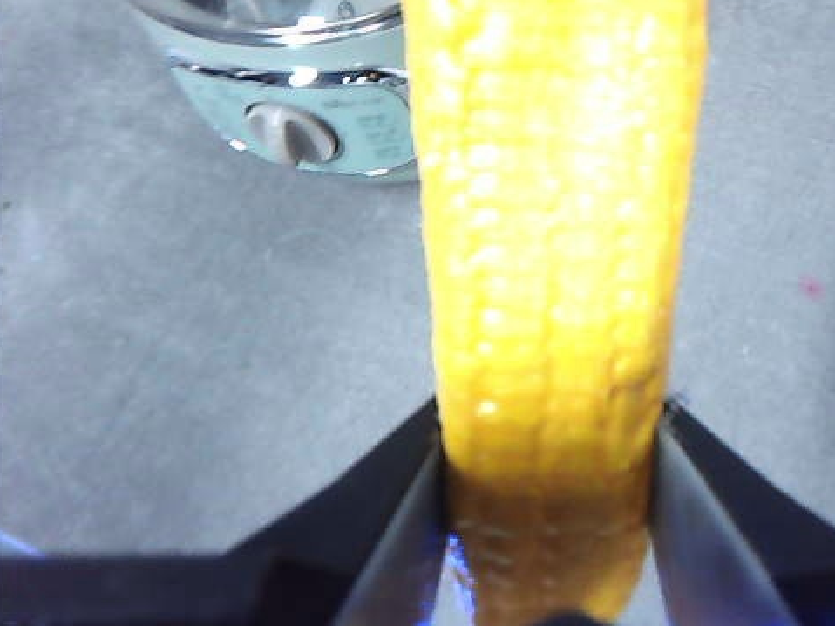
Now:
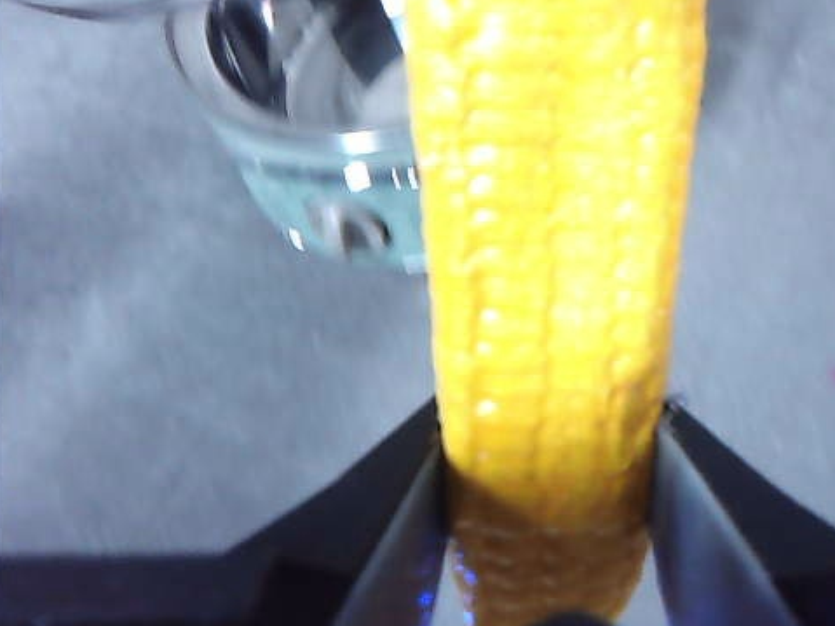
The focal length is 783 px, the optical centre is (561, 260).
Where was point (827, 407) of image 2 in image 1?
[799, 321]
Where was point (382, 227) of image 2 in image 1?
[332, 135]
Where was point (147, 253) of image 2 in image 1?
[83, 164]
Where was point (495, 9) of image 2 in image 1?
moved
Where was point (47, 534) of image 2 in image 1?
out of view
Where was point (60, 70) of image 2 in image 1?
out of view
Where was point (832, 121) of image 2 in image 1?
[814, 22]
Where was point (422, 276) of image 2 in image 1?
[380, 188]
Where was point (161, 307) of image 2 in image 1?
[100, 221]
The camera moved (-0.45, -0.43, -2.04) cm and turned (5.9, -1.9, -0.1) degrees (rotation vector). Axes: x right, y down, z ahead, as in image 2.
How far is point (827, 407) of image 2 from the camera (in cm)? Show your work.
In image 1: (799, 321)
Lens distortion: small
With the camera's turn undone = (799, 321) rotated by (-5.9, 1.9, 0.1) degrees = (831, 405)
Parallax in x = 831 − 827 = 4 px, too small to triangulate
Estimated depth ≈ 38.9 cm
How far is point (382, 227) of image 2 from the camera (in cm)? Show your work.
In image 1: (332, 135)
Lens distortion: small
With the camera's turn undone = (332, 135) rotated by (-5.9, 1.9, 0.1) degrees = (362, 217)
Parallax in x = 362 − 382 = -20 px
Pixels from centre = 362 − 561 = -199 px
Depth = (focal length × move right − pixels from centre × move ahead) ÷ parallax = (783 × (-0.45) − (-199) × (-2.04)) ÷ (-20) = (-352.35 − 405.96) ÷ (-20) = -758.31 ÷ (-20) = 37.9 cm
